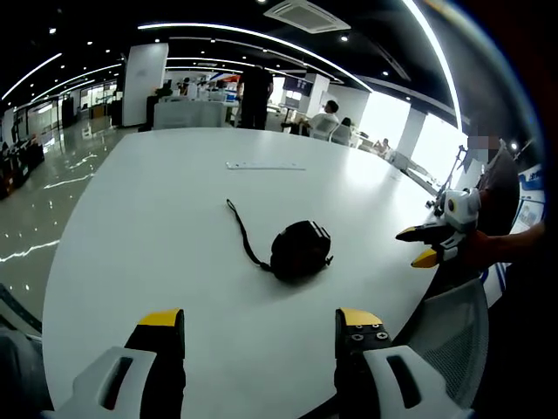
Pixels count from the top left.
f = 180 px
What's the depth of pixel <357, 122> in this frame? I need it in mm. 5084 millimeters
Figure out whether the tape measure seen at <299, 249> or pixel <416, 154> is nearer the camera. the tape measure seen at <299, 249>
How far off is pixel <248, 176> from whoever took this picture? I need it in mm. 506 millimeters
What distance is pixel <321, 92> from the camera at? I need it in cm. 477.5 centimeters
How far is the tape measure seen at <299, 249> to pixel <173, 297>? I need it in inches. 7.3 inches
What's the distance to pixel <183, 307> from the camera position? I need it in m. 0.203 meters
